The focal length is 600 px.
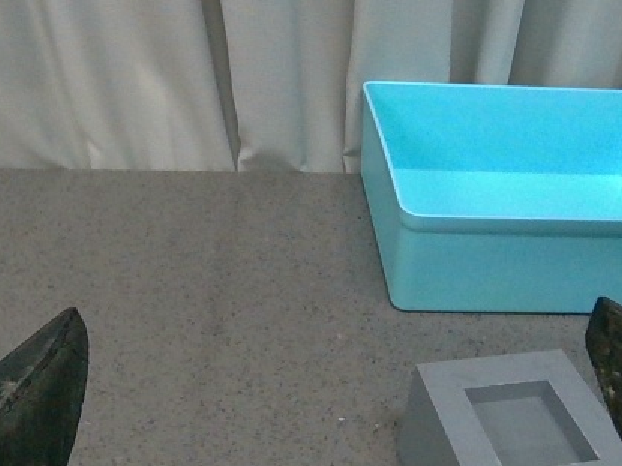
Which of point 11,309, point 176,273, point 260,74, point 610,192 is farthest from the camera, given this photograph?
point 610,192

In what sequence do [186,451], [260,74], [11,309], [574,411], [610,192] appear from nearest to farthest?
[574,411] < [186,451] < [11,309] < [260,74] < [610,192]

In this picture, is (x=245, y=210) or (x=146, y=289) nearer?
(x=146, y=289)

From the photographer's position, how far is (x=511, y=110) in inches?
25.10

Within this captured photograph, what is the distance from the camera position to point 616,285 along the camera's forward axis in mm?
481

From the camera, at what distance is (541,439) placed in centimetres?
32.5

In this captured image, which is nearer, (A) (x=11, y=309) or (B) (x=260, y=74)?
(A) (x=11, y=309)

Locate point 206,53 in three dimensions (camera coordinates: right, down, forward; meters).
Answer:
(-0.102, -0.175, 0.571)

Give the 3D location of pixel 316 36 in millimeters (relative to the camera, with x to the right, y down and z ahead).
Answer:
(5, -195, 589)

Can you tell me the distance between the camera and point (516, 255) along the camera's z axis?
0.451 meters

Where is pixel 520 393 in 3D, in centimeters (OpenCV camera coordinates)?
(11.6, 8.9, 34.1)

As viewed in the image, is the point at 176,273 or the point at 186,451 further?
the point at 176,273

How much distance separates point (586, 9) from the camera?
0.595 m

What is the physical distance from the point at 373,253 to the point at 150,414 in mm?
249

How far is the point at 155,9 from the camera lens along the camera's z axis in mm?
546

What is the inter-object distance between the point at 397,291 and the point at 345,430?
0.419 ft

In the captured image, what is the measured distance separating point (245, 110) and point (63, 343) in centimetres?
52.7

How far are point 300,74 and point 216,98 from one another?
0.290ft

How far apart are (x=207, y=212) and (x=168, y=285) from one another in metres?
0.114

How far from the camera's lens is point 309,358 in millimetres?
444

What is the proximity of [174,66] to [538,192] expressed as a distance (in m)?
0.403

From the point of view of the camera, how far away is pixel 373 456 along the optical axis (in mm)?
382

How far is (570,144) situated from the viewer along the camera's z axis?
667mm
